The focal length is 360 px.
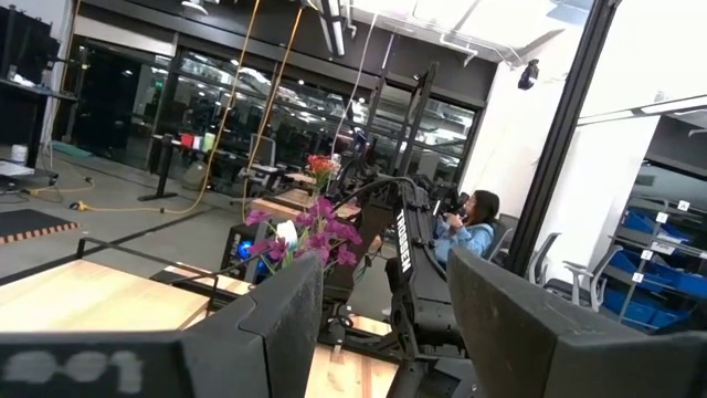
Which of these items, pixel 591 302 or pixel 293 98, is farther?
pixel 293 98

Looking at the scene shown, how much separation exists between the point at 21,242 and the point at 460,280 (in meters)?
3.212

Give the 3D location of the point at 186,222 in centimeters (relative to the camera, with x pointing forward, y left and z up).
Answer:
(366.3, 174.3, -21.1)

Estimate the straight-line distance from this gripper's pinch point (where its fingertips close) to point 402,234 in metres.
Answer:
0.375

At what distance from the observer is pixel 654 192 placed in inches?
172.83

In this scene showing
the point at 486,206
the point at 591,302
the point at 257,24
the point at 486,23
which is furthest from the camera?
the point at 257,24

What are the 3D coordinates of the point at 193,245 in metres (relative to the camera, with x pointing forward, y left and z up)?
(3.131, 1.422, -0.384)

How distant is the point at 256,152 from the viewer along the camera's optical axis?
4.260 metres

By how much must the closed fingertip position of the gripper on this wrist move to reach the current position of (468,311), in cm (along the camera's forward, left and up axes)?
(-2.0, -1.8, -0.8)

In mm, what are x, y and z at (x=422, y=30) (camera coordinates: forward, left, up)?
(4419, -829, 2132)

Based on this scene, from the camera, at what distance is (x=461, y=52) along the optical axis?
4721 millimetres

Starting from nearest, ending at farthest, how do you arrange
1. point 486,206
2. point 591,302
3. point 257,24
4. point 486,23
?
point 486,206
point 591,302
point 486,23
point 257,24

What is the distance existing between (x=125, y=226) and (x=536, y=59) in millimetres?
4785

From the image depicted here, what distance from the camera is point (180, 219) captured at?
3.734m

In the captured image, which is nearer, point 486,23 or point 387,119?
point 486,23

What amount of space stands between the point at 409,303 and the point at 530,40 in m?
4.706

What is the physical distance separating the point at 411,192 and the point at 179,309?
348 mm

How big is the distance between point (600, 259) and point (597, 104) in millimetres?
1647

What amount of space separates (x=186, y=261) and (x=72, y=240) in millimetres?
791

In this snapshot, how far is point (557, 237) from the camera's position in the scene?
388.9cm

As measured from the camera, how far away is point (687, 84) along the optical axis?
2989mm

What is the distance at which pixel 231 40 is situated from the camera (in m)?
4.431

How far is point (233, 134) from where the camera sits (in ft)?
14.832

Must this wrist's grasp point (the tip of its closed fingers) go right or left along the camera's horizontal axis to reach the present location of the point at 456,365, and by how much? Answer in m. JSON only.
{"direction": "right", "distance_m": 0.083}

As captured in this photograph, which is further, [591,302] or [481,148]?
[481,148]

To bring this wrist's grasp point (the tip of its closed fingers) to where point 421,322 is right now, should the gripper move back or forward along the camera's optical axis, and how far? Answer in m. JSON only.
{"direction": "forward", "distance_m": 0.263}

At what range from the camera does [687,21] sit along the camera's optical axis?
2.864 m
